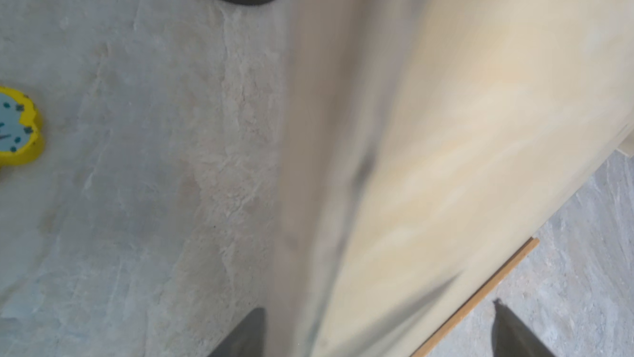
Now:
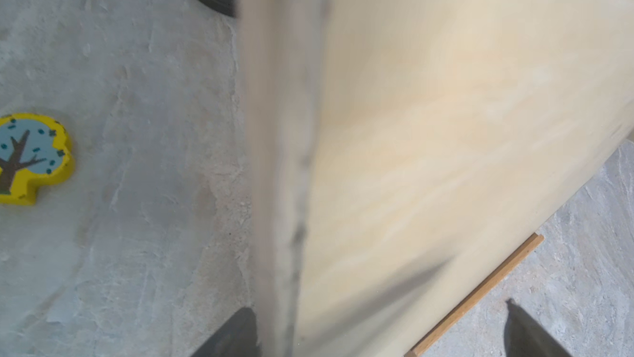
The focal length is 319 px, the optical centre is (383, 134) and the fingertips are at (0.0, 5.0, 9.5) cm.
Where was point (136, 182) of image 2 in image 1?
[113, 166]
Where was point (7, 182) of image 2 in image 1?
out of view
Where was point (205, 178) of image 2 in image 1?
[190, 166]
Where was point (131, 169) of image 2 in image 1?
[108, 152]
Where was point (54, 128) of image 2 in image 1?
[23, 102]
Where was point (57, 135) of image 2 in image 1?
[25, 111]
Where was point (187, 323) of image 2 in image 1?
[163, 323]
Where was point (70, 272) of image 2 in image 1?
[31, 262]
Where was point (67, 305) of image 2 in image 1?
[26, 300]
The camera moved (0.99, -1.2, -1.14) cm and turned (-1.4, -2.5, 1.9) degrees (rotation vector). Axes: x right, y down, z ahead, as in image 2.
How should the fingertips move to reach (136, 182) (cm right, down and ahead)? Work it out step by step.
In image 1: (113, 166)
Lens distortion: small, but non-square pixels can throw off triangulation
Estimated depth: about 23.6 cm
Right of the camera: about -18.3 cm
Down from the camera: about 3.2 cm
Offset = (right, down, depth) - fingertips = (-18.3, 3.2, 23.6) - (0.0, 5.0, 9.5) = (-18.3, -1.8, 14.1) cm
Would the fingertips close on that exact spot? no
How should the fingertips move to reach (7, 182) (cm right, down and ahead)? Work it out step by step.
In image 1: out of view, so can't triangulate
Estimated depth: about 19.5 cm
Right of the camera: about -23.1 cm
Down from the camera: about 2.7 cm
Offset = (right, down, depth) - fingertips = (-23.1, 2.7, 19.5) - (0.0, 5.0, 9.5) = (-23.1, -2.3, 10.0) cm
Would the fingertips close on that exact spot? no
